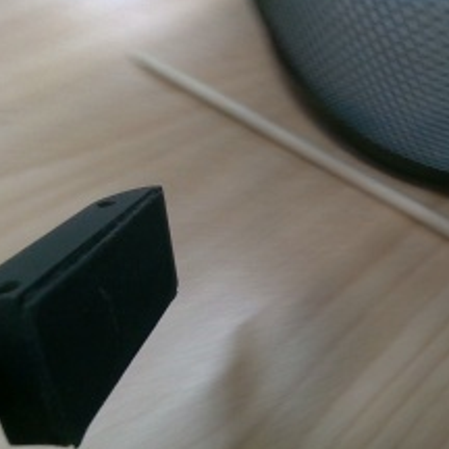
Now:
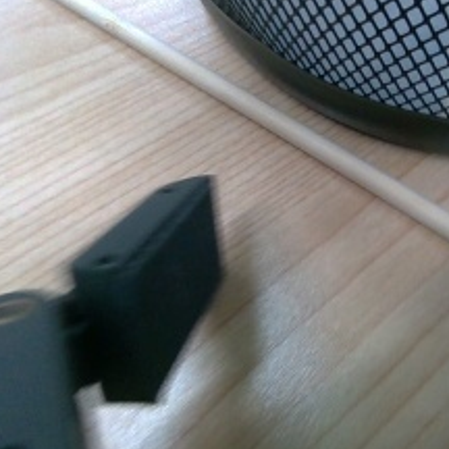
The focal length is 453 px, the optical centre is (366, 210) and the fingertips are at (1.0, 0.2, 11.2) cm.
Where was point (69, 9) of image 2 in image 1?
[178, 86]
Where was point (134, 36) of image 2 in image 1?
[230, 107]
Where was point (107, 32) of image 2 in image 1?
[207, 103]
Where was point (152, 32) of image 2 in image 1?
[247, 102]
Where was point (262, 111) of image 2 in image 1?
[332, 163]
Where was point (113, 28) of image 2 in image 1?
[214, 100]
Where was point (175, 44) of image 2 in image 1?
[264, 112]
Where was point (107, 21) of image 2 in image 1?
[209, 96]
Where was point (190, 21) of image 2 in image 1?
[276, 94]
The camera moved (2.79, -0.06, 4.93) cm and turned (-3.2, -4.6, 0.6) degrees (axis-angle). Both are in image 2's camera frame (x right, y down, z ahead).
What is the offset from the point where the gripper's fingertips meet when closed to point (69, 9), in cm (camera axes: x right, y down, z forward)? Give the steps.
In image 1: (178, 86)
Lens distortion: small
Without the rotation = (178, 86) rotated by (3.2, 4.6, -0.6) degrees = (215, 64)
Disparity in x = 215 - 69 = 146 px
Pixels from centre = 215 - 366 = -151 px
Depth = (focal length · move right - pixels from centre · move ahead) / disparity = (453 · 2.79 - (-151) · 4.93) / 146 = (1263.87 - (-744.43)) / 146 = 2008.3 / 146 = 13.8 cm
Right of the camera ≈ -9.2 cm
Down from the camera ≈ -6.2 cm
Offset = (right, down, depth) - fingertips = (-9.2, -6.2, 13.8) - (1.0, 0.2, 11.2) = (-10.2, -6.4, 2.6) cm
Between the fingers? no
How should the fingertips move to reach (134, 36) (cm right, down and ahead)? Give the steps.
In image 1: (230, 107)
Lens distortion: small
Without the rotation = (230, 107) rotated by (3.2, 4.6, -0.6) degrees = (266, 84)
Disparity in x = 266 - 134 = 132 px
Pixels from centre = 266 - 366 = -100 px
Depth = (focal length · move right - pixels from centre · move ahead) / disparity = (453 · 2.79 - (-100) · 4.93) / 132 = (1263.87 - (-493)) / 132 = 1756.87 / 132 = 13.3 cm
Right of the camera = (x - centre x) · depth / focal length = (134 - 366) · 13.3 / 453 = -6.8 cm
Down from the camera = (y - centre y) · depth / focal length = (36 - 210) · 13.3 / 453 = -5.1 cm
Offset = (right, down, depth) - fingertips = (-6.8, -5.1, 13.3) - (1.0, 0.2, 11.2) = (-7.8, -5.3, 2.1) cm
Between the fingers? no
